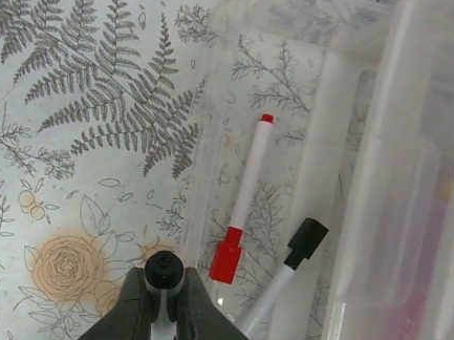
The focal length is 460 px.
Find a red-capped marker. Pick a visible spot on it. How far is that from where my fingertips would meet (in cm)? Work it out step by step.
Where the fingertips would meet: at (164, 277), depth: about 14.9 cm
Red-capped marker: at (229, 250), depth: about 27.6 cm
Ahead = object depth - fingertip depth = 27.6 - 14.9 = 12.7 cm
Right of the fingertips: about 3.9 cm
Down from the fingertips: about -0.1 cm
Total distance = sqrt(ahead^2 + right^2 + down^2) = sqrt(12.7^2 + 3.9^2 + (-0.1)^2) = 13.3 cm
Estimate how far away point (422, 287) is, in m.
0.201
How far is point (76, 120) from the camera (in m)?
0.269
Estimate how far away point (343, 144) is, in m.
0.299
